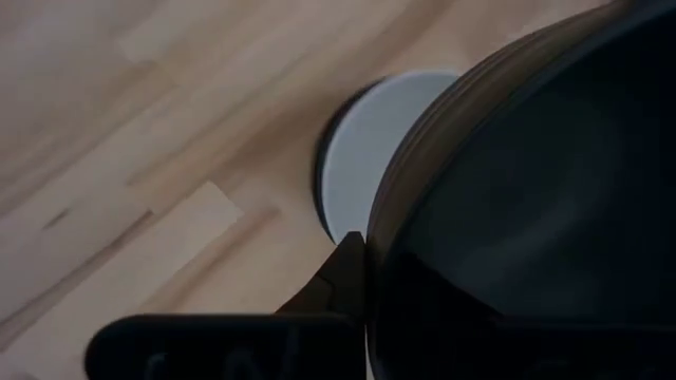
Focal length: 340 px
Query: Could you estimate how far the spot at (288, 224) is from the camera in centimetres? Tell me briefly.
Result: I'd estimate 31.1 centimetres.
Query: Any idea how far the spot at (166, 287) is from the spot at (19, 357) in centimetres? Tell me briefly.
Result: They're about 11.2 centimetres apart.
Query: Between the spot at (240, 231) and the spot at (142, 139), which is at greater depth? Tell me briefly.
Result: The more distant is the spot at (240, 231).
